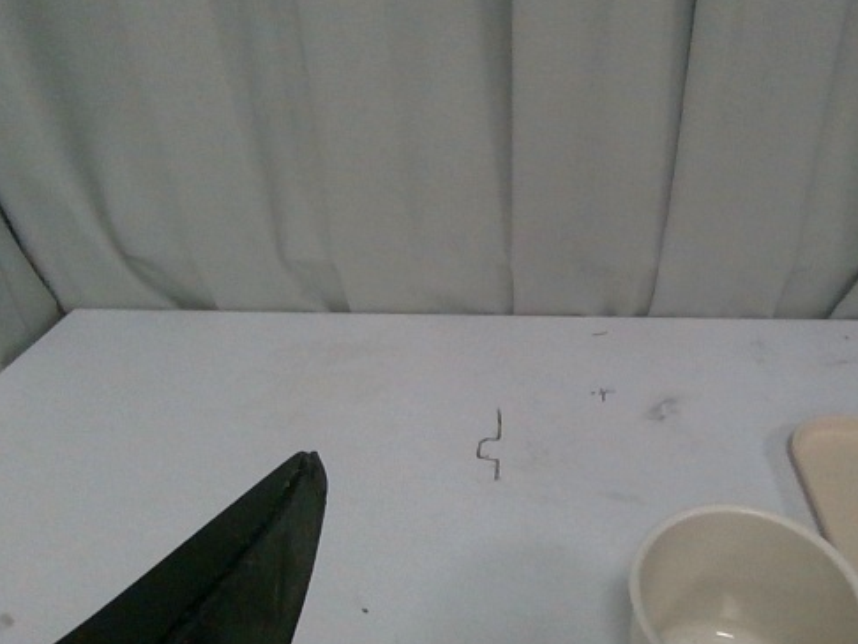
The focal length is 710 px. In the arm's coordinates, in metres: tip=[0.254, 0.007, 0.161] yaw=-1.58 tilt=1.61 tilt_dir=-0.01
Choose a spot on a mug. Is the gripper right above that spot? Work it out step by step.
Mug: at (747, 627)
Going straight down, the gripper lands: below the image
Error right in the image ≈ 0.103 m
Error up in the image ≈ 0.156 m
Image right, in the arm's axes = (cos(yaw), sin(yaw)) = (cos(-1.58), sin(-1.58)) = (-0.009, -1.000)
Image up, in the arm's axes = (-sin(yaw), cos(yaw)) = (1.000, -0.009)
Move = error right × image right + error up × image up = 0.103 × (-0.009, -1.000) + 0.156 × (1.000, -0.009) = (0.155, -0.104) m
Target = tip + move = (0.254, 0.007) + (0.155, -0.104) = (0.409, -0.097) m
Length of the move = √(0.155² + (-0.104)²) = 0.187 m
Lined up (within 0.02 m)? 0.187 ≥ 0.02, so no
